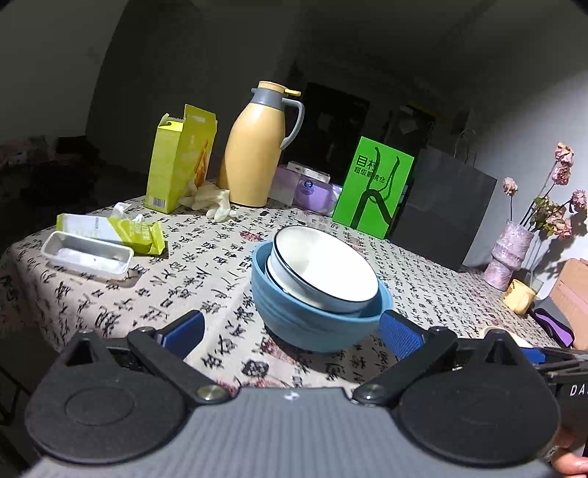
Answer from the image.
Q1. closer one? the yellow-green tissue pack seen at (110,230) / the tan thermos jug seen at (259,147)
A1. The yellow-green tissue pack

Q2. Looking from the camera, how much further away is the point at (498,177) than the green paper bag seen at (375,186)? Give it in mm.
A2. About 649 millimetres

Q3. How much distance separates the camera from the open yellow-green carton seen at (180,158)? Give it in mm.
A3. About 458 millimetres

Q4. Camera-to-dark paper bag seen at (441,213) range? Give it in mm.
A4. About 772 millimetres

